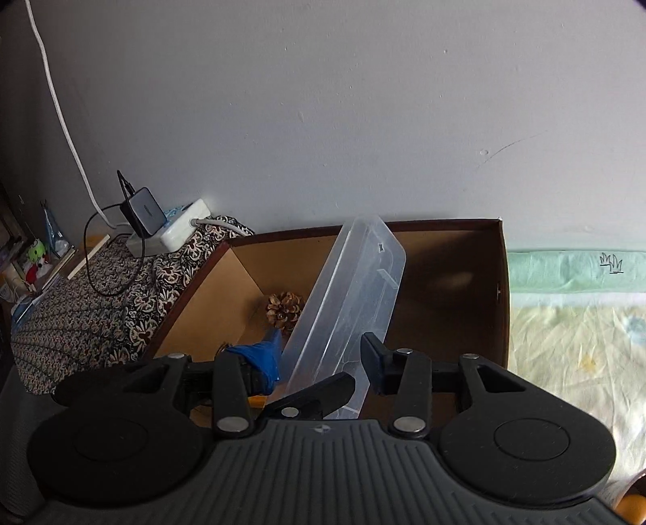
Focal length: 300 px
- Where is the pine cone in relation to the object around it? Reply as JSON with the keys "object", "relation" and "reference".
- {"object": "pine cone", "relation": "in", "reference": "brown box"}
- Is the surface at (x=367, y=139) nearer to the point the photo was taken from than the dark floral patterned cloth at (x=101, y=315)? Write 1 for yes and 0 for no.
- 1
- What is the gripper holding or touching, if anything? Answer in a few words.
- a clear plastic container
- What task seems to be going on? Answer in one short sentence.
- The gripper seems to be putting a clear plastic container into a brown box or taking it out.
